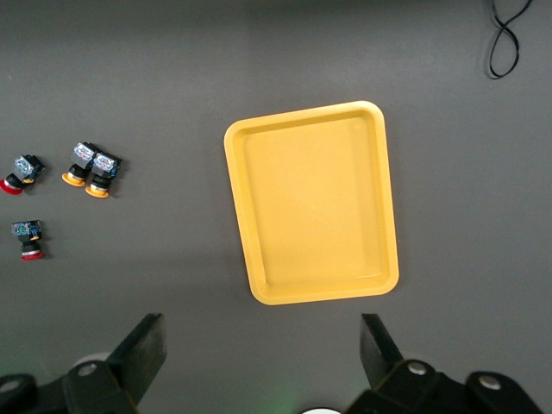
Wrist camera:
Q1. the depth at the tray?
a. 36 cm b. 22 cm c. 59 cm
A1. c

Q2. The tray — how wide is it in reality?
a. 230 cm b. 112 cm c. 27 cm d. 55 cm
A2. c

